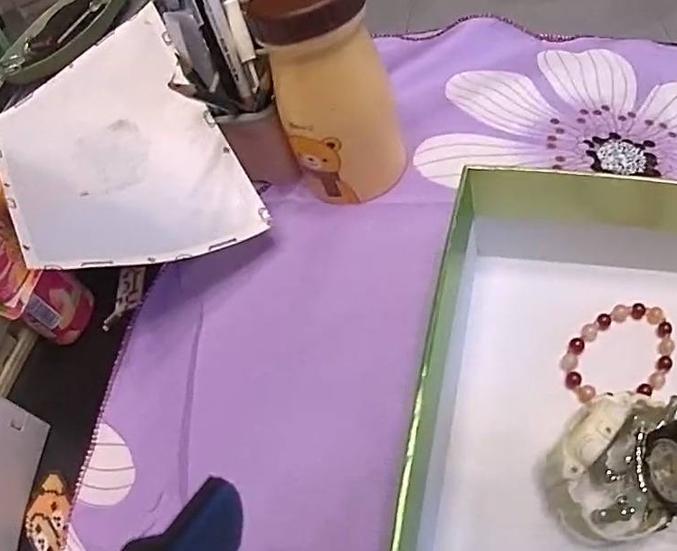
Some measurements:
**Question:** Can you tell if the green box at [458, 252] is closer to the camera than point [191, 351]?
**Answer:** yes

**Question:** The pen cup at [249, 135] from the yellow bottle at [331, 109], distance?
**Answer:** Around 69 mm, point to point.

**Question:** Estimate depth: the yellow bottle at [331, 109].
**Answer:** Roughly 297 mm.

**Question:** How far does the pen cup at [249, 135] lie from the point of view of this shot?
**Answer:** The pen cup at [249, 135] sits about 342 mm away.

